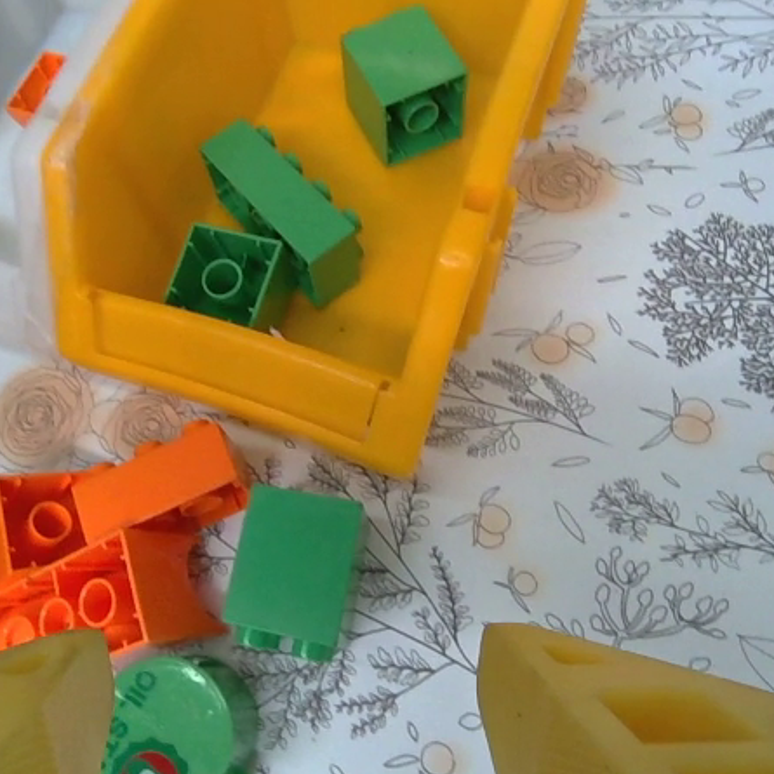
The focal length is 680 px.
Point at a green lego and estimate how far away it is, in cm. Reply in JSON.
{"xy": [296, 571], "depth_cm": 18.0}
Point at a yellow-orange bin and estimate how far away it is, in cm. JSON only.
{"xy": [247, 357], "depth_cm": 19.5}
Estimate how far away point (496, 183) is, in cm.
16.1
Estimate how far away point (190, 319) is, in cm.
19.8
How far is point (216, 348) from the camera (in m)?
0.197
